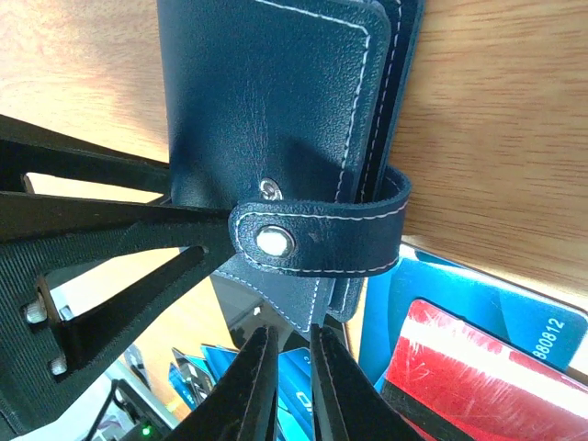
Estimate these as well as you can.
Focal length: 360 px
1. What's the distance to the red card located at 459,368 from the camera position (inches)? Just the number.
4.1
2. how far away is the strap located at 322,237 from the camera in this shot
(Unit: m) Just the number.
0.082
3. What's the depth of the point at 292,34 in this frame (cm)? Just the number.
7.4
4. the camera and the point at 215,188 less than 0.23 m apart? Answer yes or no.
yes
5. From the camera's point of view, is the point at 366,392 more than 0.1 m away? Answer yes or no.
no
